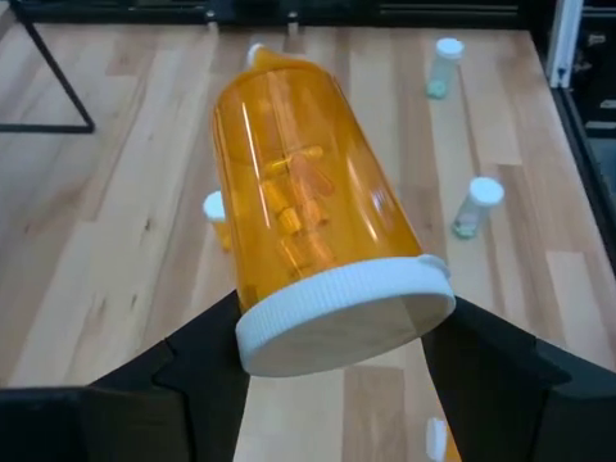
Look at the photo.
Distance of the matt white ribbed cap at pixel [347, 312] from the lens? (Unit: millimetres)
Roughly 74 millimeters.
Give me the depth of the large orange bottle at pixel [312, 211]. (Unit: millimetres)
Roughly 86 millimeters.
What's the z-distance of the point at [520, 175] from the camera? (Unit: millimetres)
Roughly 429 millimeters.
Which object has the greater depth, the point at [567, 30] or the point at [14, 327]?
The point at [567, 30].
